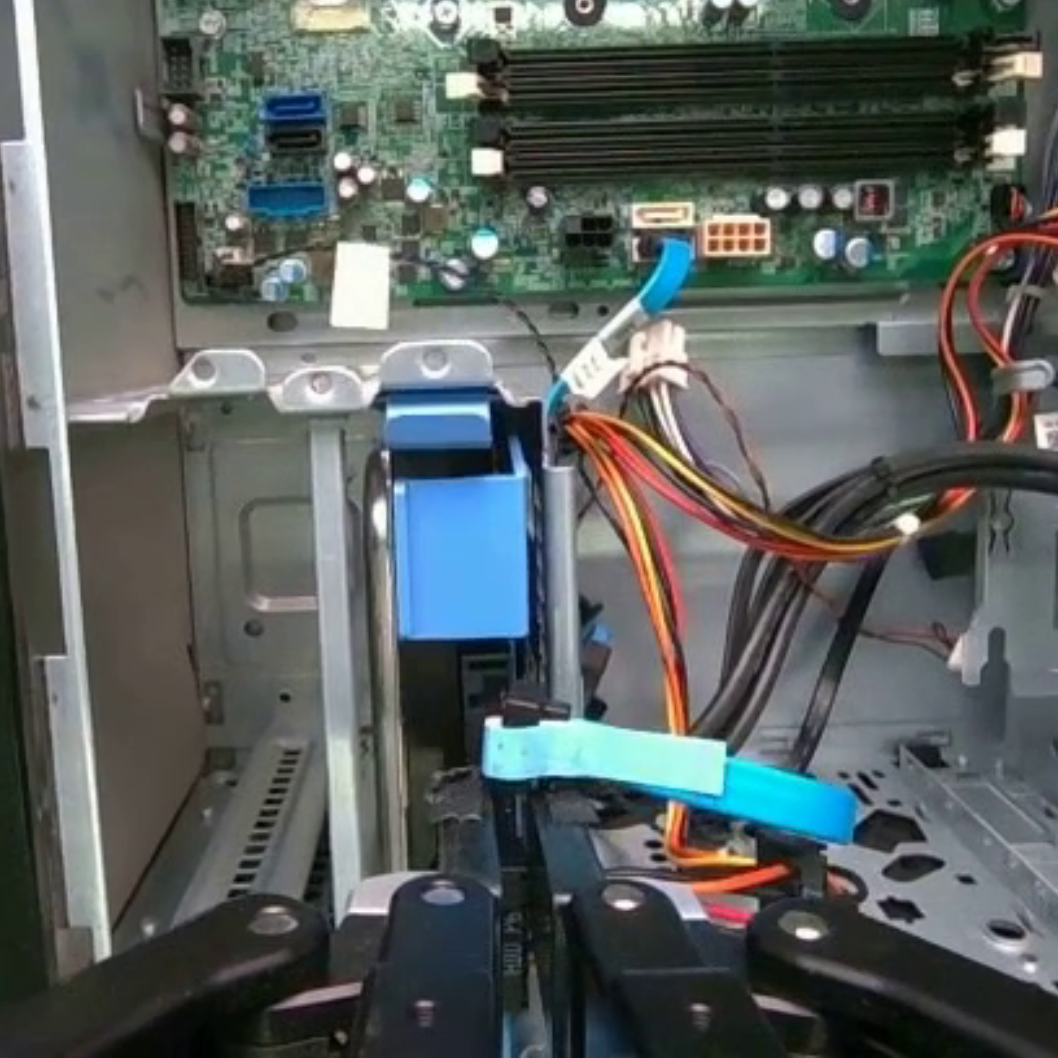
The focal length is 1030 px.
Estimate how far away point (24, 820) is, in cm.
15.8
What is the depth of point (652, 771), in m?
0.161
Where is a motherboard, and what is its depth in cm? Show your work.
Location: (509, 47)
Opposite edges: (162, 58), (1028, 58)
Span in pixels = 1028 - 162 = 866 px
Physical span ≈ 24.3 cm
Distance = focal length × physical span / span in pixels = 1030 × 24.3 / 866 = 28.9 cm
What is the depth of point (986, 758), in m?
0.330
